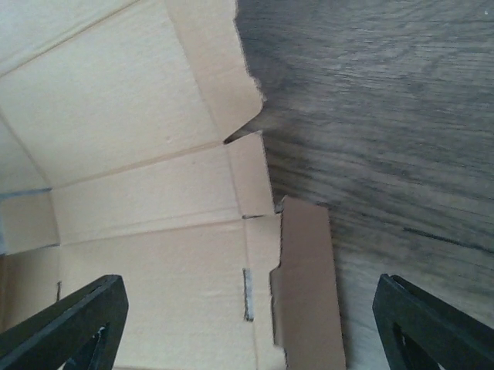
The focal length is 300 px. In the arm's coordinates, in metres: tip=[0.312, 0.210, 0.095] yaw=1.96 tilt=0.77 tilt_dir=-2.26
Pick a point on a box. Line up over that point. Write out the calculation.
Box: pixel (124, 95)
Spot straight below the gripper: (275, 286)
Gap right in the image ≈ -0.105 m
Gap up in the image ≈ 0.111 m
Image right, in the arm's axes = (cos(yaw), sin(yaw)) = (cos(1.96), sin(1.96)) = (-0.379, 0.925)
Image up, in the arm's axes = (-sin(yaw), cos(yaw)) = (-0.925, -0.379)
Move = gap right × image right + gap up × image up = -0.105 × (-0.379, 0.925) + 0.111 × (-0.925, -0.379) = (-0.063, -0.139) m
Target = tip + move = (0.312, 0.210) + (-0.063, -0.139) = (0.249, 0.071) m
Distance to move = √((-0.063)² + (-0.139)²) = 0.153 m
Lined up to begin with (within 0.02 m)? 0.153 ≥ 0.02, so no
